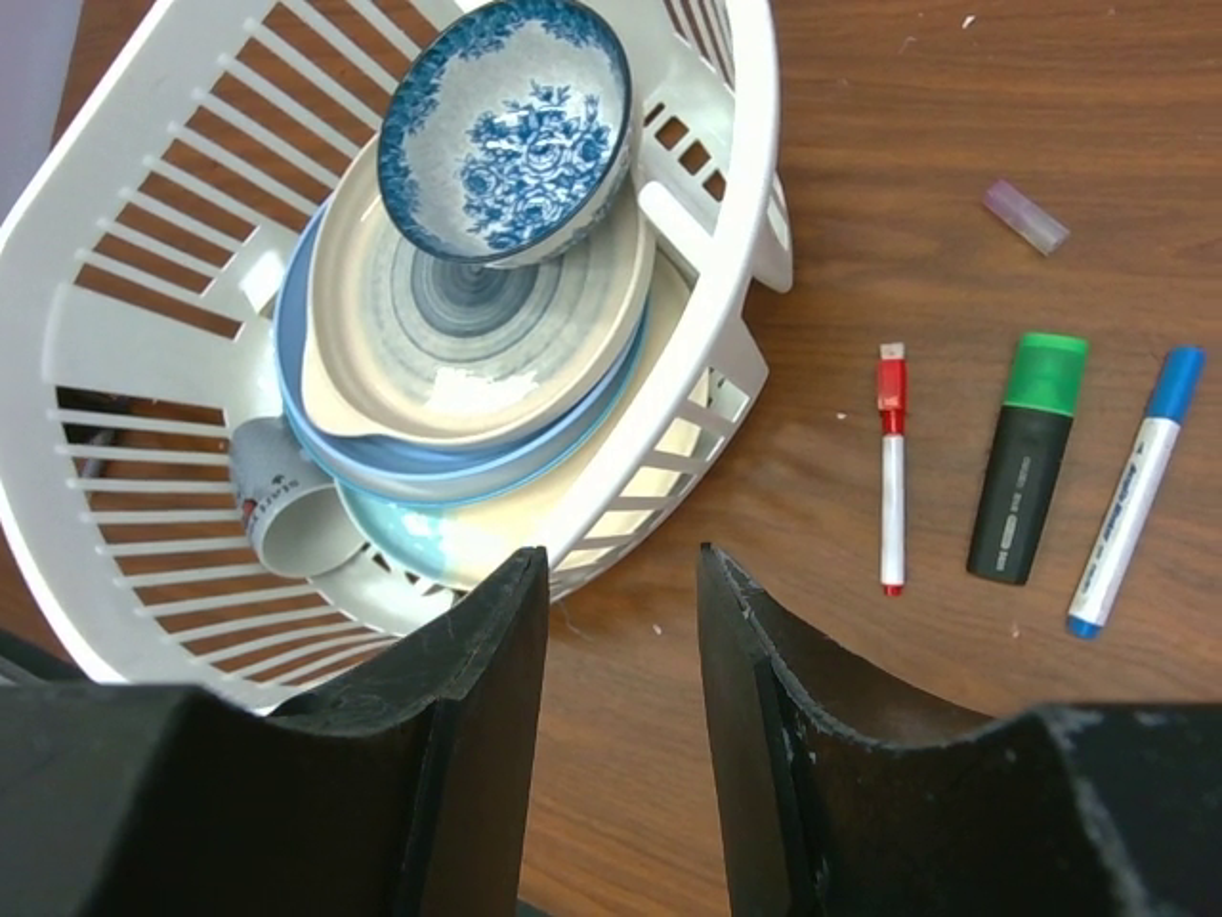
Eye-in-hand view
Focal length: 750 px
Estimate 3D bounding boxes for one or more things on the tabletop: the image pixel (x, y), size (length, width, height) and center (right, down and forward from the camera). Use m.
green black highlighter: [1033, 426]; [0.104, 0.027, 0.017]; [0.175, 0.000, 0.312] m
red marker: [892, 371]; [0.111, 0.012, 0.016]; [0.127, 0.005, 0.335] m

